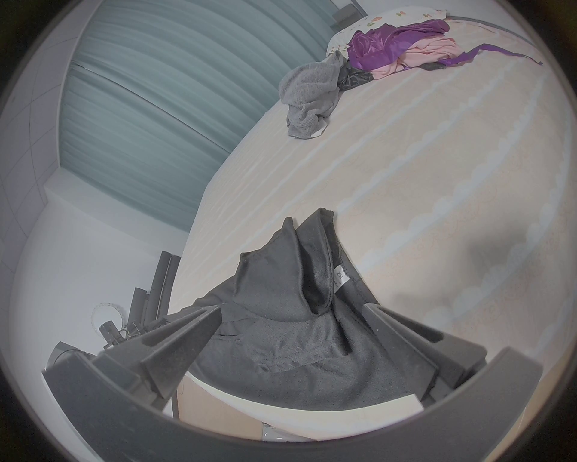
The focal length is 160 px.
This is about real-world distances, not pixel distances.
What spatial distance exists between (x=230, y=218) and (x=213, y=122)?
1.33 metres

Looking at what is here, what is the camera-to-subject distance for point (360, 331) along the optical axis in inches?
4.45

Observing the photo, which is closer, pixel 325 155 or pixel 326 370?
pixel 326 370

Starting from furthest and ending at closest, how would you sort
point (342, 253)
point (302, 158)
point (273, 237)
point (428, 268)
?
point (302, 158), point (273, 237), point (342, 253), point (428, 268)

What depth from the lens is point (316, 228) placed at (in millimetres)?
180

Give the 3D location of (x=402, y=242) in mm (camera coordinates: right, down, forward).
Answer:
(106, 10, 124)

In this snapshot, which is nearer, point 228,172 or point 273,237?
point 273,237

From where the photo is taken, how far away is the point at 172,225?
2172mm

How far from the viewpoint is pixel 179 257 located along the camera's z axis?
209.1 centimetres

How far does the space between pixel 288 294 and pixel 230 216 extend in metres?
0.37

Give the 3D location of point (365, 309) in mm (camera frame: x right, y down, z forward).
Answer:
(49, 50, 87)

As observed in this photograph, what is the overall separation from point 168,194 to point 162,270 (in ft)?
3.52

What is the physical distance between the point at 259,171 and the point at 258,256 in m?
0.30

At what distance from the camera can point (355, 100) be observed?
26.2cm

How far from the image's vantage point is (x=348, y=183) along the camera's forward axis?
19.6 centimetres

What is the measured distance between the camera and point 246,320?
0.22 m

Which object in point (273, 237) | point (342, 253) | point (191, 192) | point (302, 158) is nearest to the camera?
point (342, 253)

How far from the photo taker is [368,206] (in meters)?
0.16

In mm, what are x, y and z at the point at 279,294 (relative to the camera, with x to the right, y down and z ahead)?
(-11, 76, 180)

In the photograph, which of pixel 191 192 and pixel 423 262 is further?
pixel 191 192

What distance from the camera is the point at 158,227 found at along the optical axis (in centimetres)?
200.0

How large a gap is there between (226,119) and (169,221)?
5.929ft

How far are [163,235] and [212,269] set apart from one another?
234.5 centimetres
